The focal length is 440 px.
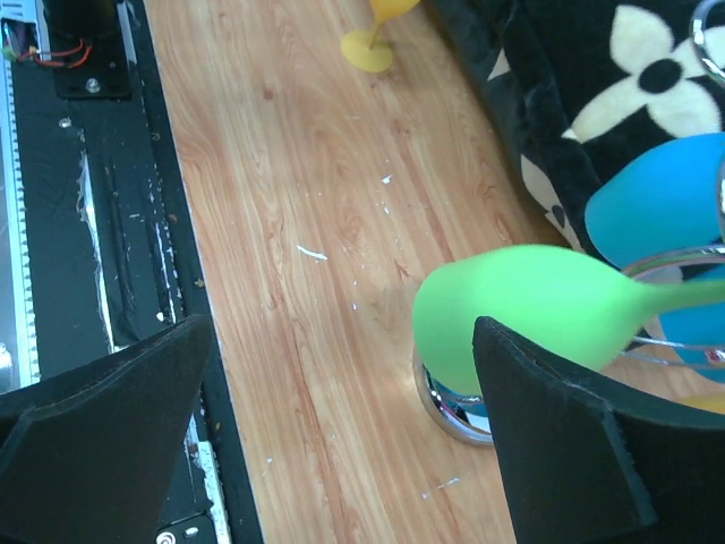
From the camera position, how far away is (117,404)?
3.67 inches

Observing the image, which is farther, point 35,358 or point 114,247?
point 114,247

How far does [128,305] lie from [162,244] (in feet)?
0.217

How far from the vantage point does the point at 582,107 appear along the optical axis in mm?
439

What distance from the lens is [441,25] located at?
2.195 ft

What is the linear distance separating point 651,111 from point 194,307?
46.0cm

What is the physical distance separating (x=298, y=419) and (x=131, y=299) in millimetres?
185

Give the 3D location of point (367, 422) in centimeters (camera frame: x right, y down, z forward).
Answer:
(0.8, 14.4, 41.5)

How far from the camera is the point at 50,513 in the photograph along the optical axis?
74 millimetres

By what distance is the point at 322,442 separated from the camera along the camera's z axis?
396 mm

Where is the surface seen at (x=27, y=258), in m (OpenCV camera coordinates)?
(-0.290, -0.009, 0.381)

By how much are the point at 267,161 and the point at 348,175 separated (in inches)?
3.65

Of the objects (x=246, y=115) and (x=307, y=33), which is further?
(x=307, y=33)

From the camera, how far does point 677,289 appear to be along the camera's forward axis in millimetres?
167

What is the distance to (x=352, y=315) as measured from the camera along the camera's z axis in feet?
1.478

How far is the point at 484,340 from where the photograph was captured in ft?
0.457

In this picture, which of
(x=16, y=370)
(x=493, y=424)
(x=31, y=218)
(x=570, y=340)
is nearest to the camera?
(x=493, y=424)
